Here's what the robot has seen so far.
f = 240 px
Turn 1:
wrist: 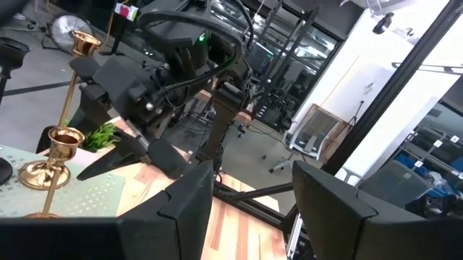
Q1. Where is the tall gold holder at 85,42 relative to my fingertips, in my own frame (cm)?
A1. left by 19.1; up by 6.2; forward by 20.8

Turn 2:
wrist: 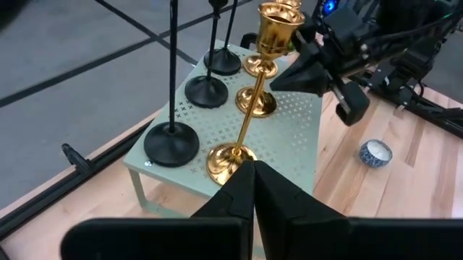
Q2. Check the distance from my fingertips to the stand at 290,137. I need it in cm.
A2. 24.9

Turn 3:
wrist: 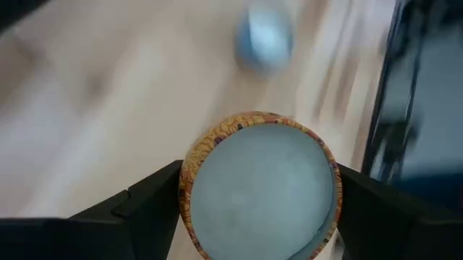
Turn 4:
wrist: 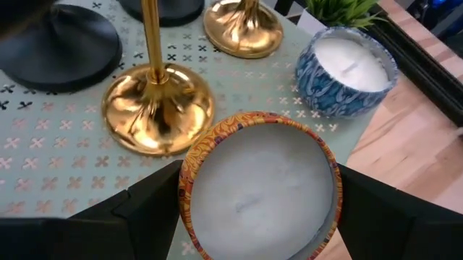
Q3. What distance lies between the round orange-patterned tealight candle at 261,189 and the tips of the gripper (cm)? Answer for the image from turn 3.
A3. 2.1

